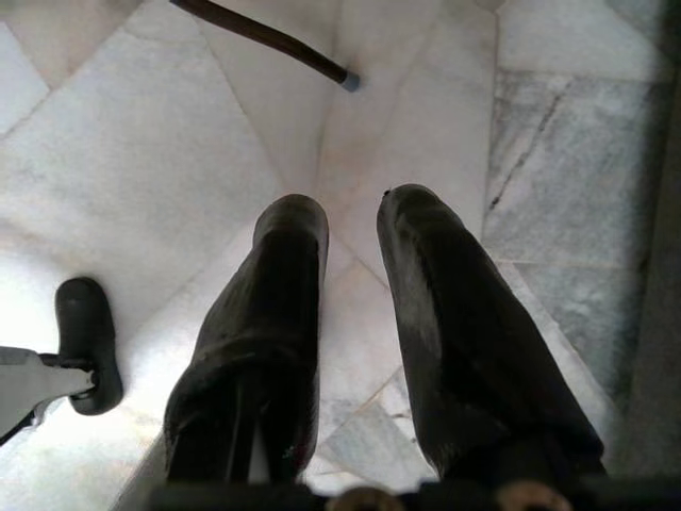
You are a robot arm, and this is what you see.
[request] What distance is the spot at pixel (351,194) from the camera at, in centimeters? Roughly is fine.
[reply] Approximately 65 cm
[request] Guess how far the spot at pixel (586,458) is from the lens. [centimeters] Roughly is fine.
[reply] Approximately 8 cm
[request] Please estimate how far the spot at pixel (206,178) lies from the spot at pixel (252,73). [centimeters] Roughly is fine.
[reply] Approximately 17 cm
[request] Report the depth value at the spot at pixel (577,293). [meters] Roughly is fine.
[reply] Approximately 0.69 m
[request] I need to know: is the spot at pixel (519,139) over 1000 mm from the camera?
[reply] Nope
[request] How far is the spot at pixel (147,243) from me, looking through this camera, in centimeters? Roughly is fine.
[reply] Approximately 63 cm
